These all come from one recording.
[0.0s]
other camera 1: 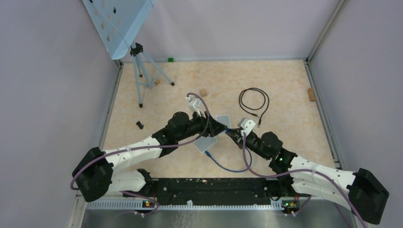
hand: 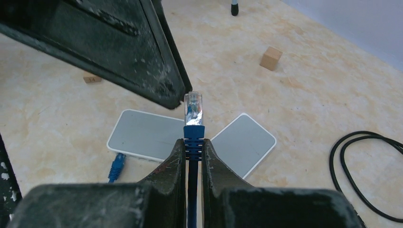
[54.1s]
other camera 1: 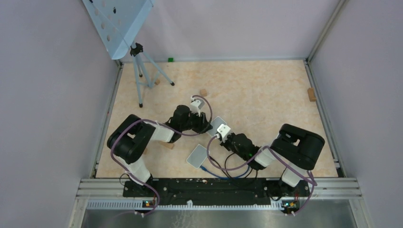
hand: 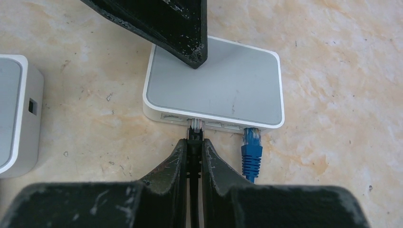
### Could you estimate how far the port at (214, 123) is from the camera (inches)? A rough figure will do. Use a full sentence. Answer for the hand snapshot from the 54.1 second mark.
Seen from the camera, the port at (214, 123) lies at a depth of 6 in.

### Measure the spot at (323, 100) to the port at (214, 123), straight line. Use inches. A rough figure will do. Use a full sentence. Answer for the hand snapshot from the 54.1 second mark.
The Euclidean distance from the spot at (323, 100) to the port at (214, 123) measures 5 in.

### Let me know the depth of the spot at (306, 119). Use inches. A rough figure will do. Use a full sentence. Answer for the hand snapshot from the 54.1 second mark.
The camera depth at the spot at (306, 119) is 8 in.

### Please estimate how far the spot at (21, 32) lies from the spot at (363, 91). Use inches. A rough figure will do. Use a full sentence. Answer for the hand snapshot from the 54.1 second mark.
The Euclidean distance from the spot at (21, 32) to the spot at (363, 91) measures 13 in.

